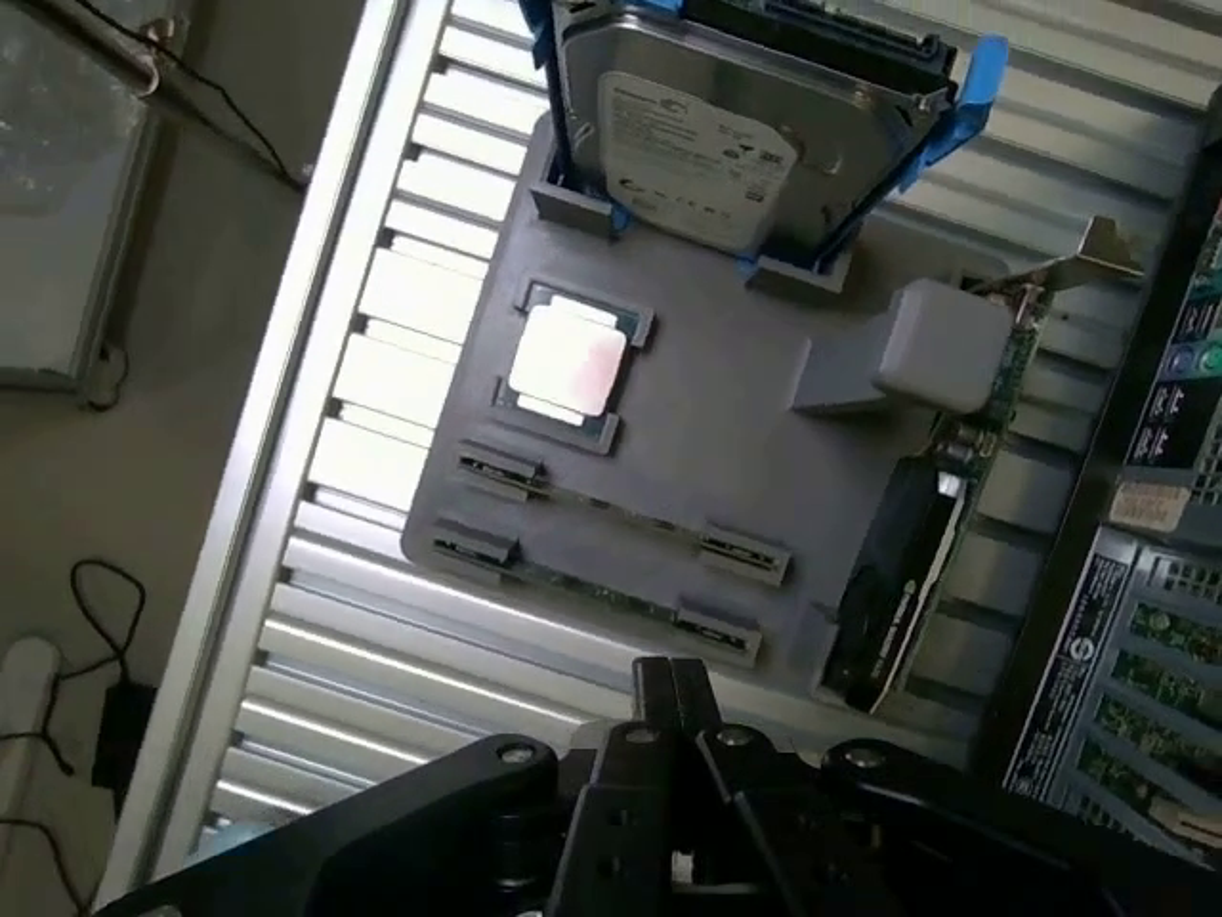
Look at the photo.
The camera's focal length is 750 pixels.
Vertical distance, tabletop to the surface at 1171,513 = 2.3in.
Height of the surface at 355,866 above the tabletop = 10.3in.
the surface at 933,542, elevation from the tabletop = 3.4in.
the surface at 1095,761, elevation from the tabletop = 1.7in.
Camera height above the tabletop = 13.4in.
